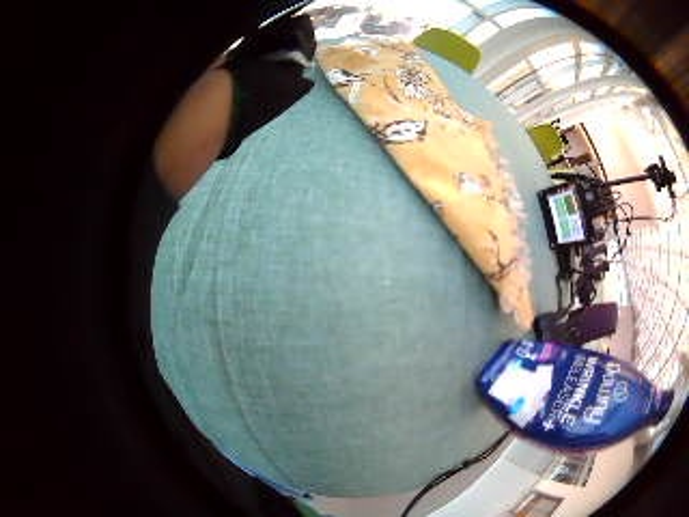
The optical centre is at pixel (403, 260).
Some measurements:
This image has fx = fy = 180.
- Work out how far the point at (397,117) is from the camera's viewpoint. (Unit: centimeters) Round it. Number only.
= 13
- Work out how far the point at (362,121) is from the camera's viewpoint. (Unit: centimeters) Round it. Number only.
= 14
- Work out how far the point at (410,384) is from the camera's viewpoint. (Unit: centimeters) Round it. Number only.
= 12
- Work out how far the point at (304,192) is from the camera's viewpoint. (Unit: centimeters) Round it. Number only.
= 11
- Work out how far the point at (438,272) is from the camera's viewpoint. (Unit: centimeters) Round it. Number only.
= 14
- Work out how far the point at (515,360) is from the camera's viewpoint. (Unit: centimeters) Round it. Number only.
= 13
